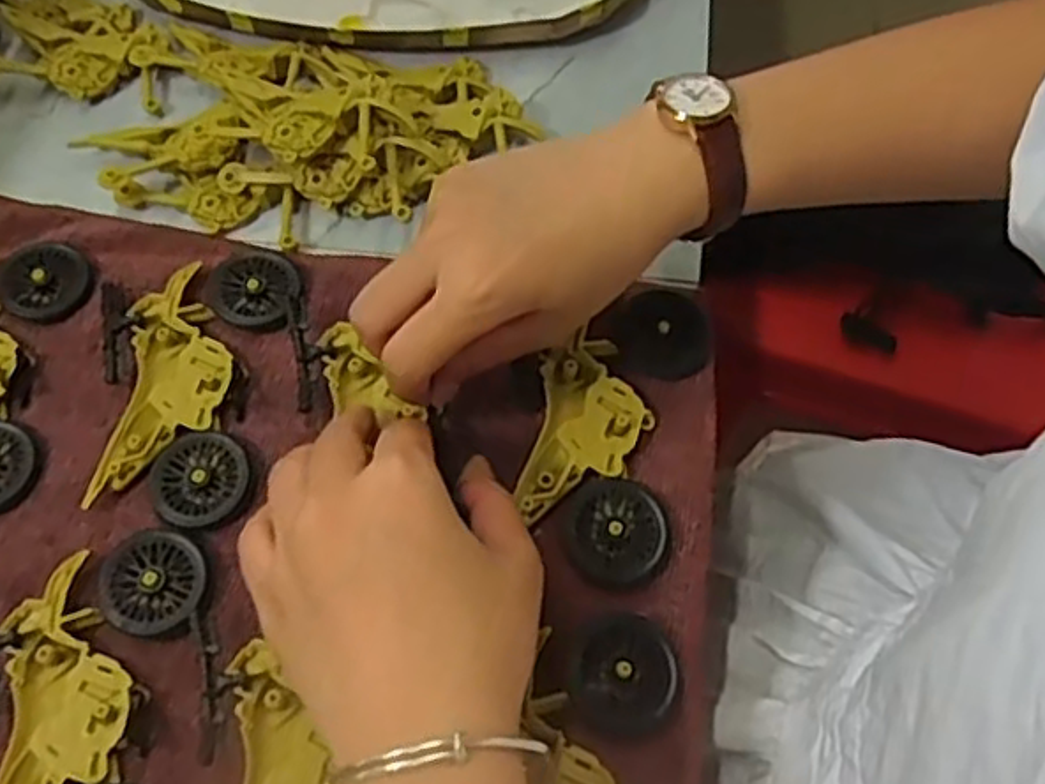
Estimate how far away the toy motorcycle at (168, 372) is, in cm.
39.2
